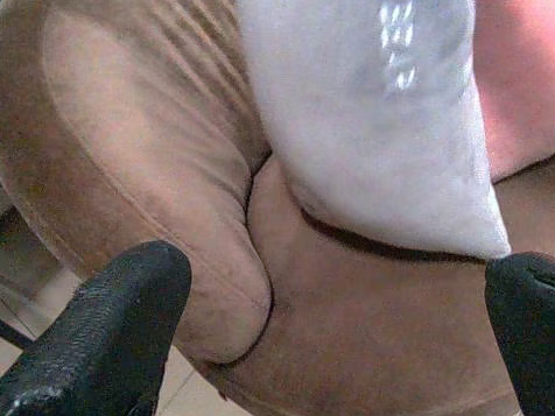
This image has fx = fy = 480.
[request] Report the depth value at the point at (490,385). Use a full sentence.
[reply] The depth of the point at (490,385) is 447 millimetres.
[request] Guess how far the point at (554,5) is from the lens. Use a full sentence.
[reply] The camera sees the point at (554,5) at a depth of 449 millimetres.
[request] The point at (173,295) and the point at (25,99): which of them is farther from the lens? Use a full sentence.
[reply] Given the point at (173,295) and the point at (25,99), the farther one from the lens is the point at (25,99).
